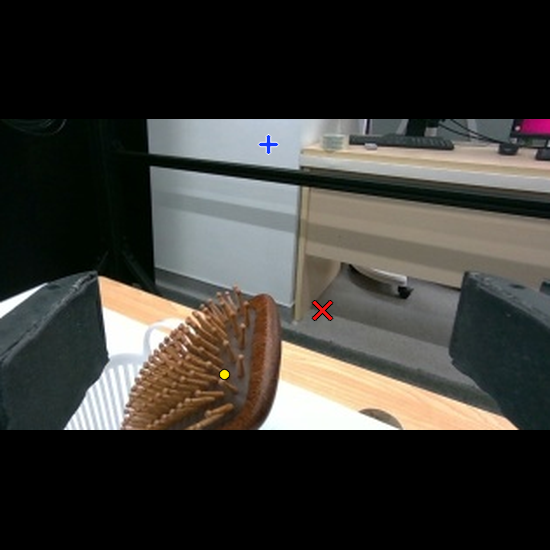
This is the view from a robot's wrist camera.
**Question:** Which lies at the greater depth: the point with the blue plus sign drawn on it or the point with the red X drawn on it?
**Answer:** the point with the red X drawn on it

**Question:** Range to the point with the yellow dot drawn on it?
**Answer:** 0.18 m

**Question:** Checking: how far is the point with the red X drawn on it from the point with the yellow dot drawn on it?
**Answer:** 1.60 m

